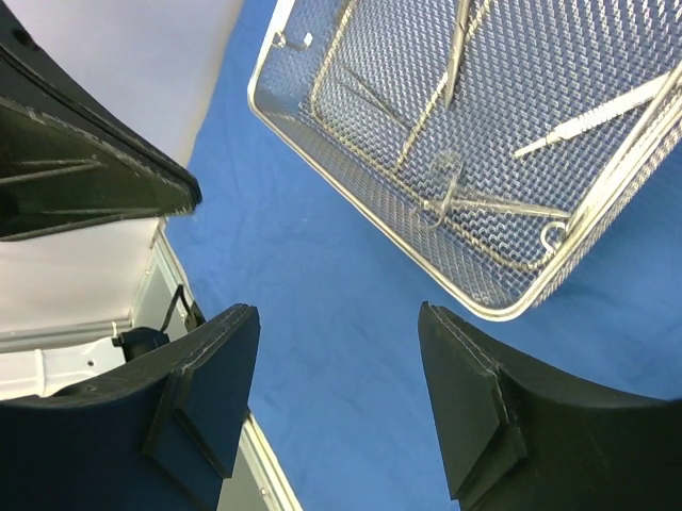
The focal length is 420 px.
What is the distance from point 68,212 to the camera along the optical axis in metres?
0.163

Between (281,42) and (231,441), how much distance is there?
0.397m

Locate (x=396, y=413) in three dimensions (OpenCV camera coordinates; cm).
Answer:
(5.3, 14.5, 38.0)

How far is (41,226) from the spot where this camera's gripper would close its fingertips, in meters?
0.117

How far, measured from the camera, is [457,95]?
34.0cm

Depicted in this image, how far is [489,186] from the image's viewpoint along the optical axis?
0.320 meters

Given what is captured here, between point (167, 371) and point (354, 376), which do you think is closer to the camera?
point (167, 371)

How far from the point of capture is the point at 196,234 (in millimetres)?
650

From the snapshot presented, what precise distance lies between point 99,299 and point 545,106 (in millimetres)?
825

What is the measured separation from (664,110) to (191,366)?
290 millimetres

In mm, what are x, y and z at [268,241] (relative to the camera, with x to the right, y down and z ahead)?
(-88, -16, 521)

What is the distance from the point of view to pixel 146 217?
166mm

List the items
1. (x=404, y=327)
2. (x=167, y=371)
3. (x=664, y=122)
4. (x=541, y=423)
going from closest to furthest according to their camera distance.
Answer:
(x=541, y=423)
(x=167, y=371)
(x=664, y=122)
(x=404, y=327)

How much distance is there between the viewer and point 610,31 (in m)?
0.265

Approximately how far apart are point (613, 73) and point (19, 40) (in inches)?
12.28

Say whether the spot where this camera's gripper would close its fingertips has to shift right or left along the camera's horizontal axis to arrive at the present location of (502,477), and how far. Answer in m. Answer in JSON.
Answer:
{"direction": "right", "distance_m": 0.033}

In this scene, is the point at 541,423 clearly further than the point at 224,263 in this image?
No

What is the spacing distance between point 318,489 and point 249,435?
137 mm

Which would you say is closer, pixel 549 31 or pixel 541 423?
pixel 541 423

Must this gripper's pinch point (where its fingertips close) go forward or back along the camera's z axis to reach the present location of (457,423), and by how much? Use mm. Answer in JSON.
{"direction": "back", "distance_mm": 45}

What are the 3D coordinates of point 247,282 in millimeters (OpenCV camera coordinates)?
(-119, 38, 552)

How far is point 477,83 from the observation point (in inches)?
12.87

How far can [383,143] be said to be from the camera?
0.393 m

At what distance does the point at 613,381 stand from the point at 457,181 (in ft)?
0.580

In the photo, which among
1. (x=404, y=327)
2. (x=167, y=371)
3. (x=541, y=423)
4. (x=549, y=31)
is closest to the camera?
(x=541, y=423)

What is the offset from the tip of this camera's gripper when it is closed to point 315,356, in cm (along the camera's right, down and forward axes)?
(-2.2, 9.3, 30.9)

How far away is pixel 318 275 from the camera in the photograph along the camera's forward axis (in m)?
0.456
